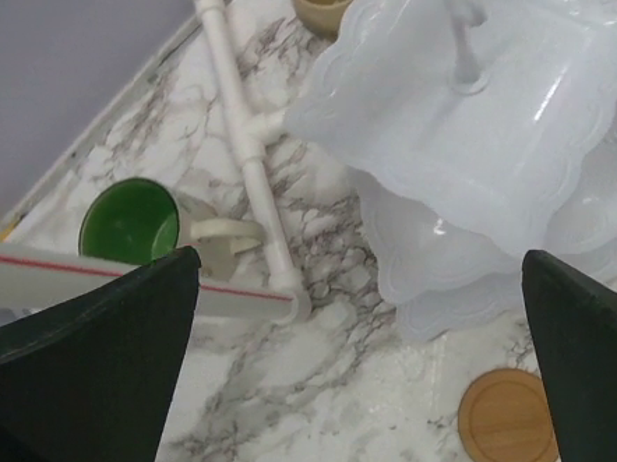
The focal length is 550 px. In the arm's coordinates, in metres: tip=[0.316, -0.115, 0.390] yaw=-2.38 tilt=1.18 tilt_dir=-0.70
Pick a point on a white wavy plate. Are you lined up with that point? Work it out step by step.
White wavy plate: pixel (493, 158)
Spot straight below the gripper: (479, 331)
Error right in the picture ~ 0.033 m
Error up in the picture ~ 0.069 m
Picture right, in the arm's axes = (cos(yaw), sin(yaw)) = (cos(-2.38), sin(-2.38)) = (-0.724, -0.690)
Picture up, in the arm's axes = (-sin(yaw), cos(yaw)) = (0.690, -0.724)
Move = error right * picture right + error up * picture up = 0.033 * (-0.724, -0.690) + 0.069 * (0.690, -0.724) = (0.024, -0.073) m
Target = tip + move = (0.316, -0.115) + (0.024, -0.073) = (0.340, -0.188) m
Length of the move = sqrt(0.024**2 + (-0.073)**2) = 0.077 m
Lined up (within 0.02 m)? 0.077 >= 0.02, so no
